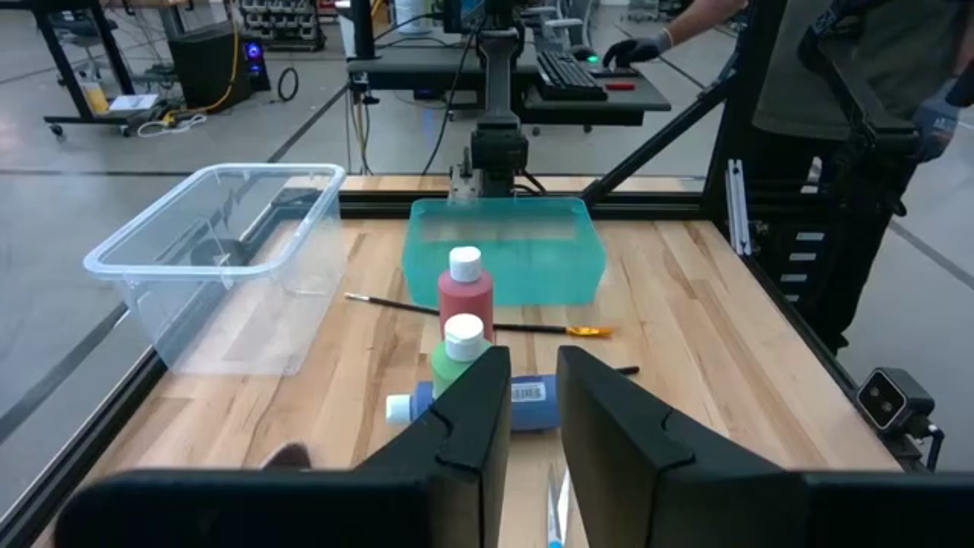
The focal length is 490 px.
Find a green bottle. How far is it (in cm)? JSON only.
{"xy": [464, 343], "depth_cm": 33.4}
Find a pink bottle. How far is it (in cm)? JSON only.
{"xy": [464, 279], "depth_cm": 42.3}
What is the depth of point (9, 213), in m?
2.670
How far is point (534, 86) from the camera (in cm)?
123.9
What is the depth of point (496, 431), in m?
0.071
